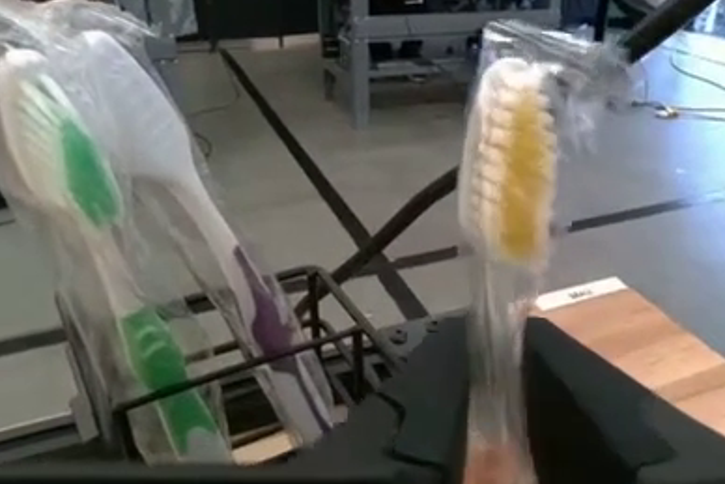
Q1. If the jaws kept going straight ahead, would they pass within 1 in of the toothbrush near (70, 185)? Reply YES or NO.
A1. NO.

